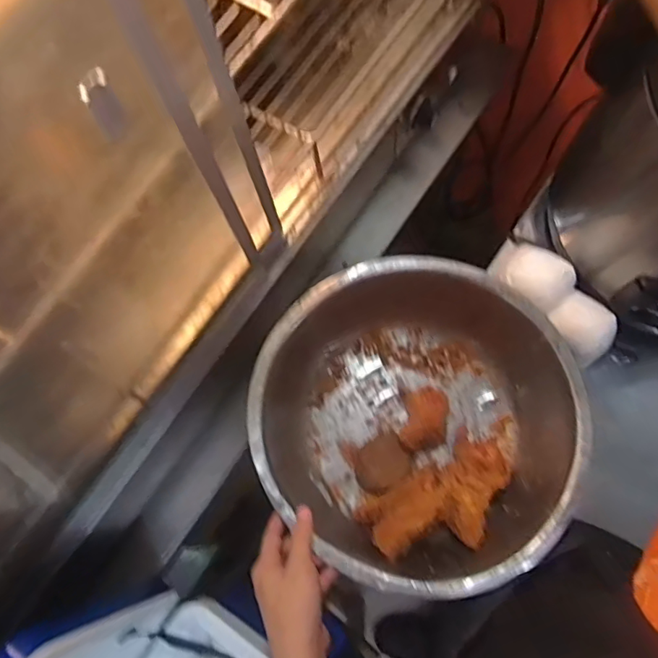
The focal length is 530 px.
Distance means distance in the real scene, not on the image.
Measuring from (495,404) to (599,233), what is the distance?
0.260m

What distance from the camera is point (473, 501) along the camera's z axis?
626 mm

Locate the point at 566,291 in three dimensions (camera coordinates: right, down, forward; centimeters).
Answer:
(30.6, -4.8, 68.3)

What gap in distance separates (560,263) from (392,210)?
10.53 inches

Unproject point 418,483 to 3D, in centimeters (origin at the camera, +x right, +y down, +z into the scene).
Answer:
(11.0, 19.1, 65.6)

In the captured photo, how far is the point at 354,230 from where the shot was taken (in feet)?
2.753

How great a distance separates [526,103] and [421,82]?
12.49 inches

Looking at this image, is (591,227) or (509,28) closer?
(591,227)

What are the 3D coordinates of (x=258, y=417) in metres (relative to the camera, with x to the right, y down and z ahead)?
(-0.081, 0.102, 0.612)

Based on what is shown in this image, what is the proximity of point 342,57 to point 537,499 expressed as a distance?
625 mm

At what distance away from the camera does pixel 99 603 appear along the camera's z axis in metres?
0.678

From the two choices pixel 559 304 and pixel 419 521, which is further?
pixel 559 304

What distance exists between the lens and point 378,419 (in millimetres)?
731

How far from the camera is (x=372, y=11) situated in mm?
755

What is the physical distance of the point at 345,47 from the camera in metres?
0.737

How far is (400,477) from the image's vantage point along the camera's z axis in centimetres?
68.2

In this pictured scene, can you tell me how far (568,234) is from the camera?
2.379 ft

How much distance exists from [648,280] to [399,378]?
32.6cm

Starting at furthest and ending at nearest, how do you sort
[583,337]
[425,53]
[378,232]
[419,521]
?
[378,232]
[425,53]
[583,337]
[419,521]

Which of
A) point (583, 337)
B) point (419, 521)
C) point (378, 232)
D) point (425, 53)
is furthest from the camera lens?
point (378, 232)

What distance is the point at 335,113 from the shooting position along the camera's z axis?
704mm

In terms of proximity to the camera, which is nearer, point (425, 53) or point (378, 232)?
point (425, 53)

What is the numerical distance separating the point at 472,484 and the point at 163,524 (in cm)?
41.9
